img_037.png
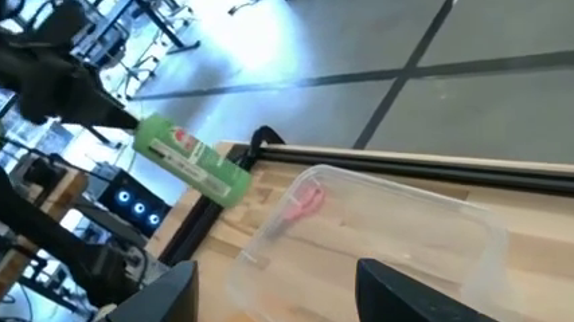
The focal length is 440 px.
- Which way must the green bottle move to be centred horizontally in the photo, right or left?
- right
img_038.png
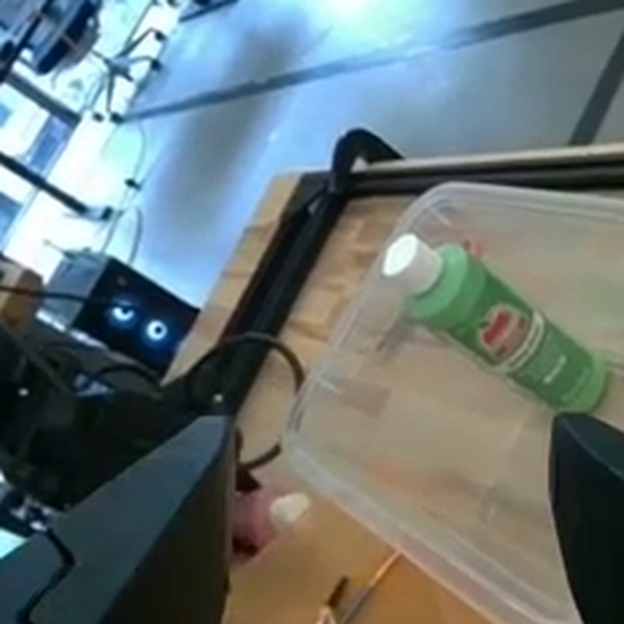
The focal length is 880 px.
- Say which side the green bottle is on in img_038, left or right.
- right
